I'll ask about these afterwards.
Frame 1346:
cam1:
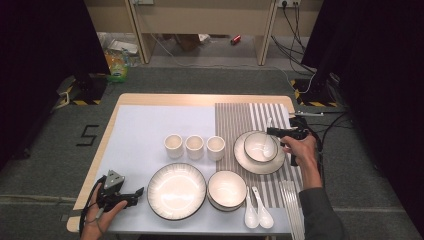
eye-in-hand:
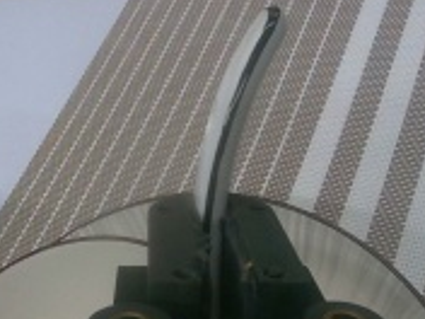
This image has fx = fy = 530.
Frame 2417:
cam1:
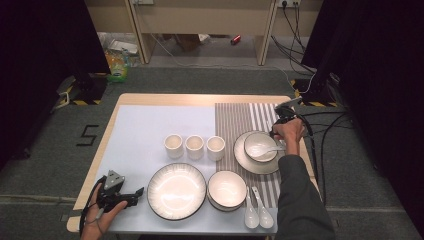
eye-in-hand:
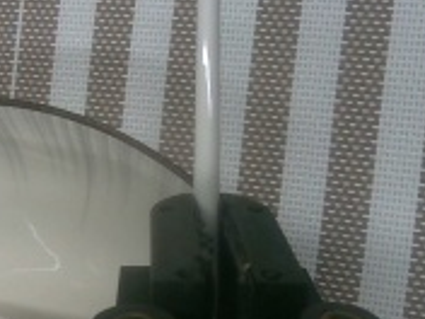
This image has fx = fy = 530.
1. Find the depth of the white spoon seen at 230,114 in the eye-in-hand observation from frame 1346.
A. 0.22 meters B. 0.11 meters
B
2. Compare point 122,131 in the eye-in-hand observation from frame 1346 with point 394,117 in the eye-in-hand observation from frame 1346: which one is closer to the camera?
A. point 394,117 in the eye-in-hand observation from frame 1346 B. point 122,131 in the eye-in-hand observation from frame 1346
A
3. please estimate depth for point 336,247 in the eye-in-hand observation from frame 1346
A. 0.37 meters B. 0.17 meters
B
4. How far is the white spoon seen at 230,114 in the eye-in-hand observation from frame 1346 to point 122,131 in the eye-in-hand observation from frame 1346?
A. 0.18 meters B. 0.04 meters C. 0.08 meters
A
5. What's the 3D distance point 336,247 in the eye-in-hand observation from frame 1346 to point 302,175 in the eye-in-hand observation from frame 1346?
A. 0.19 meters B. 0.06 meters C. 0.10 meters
B
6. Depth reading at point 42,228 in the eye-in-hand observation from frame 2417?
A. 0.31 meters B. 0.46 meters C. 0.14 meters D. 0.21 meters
C
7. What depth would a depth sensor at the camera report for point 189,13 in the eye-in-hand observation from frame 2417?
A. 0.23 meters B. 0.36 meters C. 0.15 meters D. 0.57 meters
C
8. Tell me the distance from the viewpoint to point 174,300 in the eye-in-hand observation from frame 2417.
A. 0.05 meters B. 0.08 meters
B
